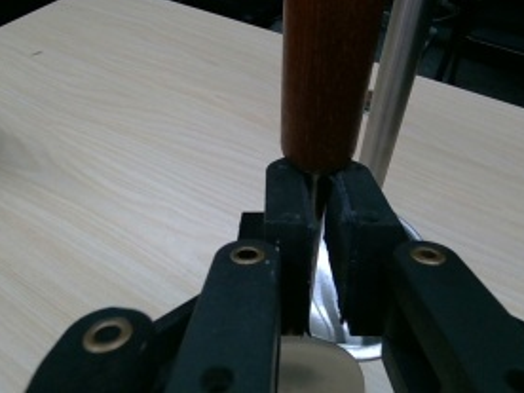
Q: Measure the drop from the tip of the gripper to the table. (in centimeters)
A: 22.2 centimetres
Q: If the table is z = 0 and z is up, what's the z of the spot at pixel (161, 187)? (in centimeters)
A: 0.0 centimetres
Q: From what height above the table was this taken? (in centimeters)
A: 30.9 centimetres
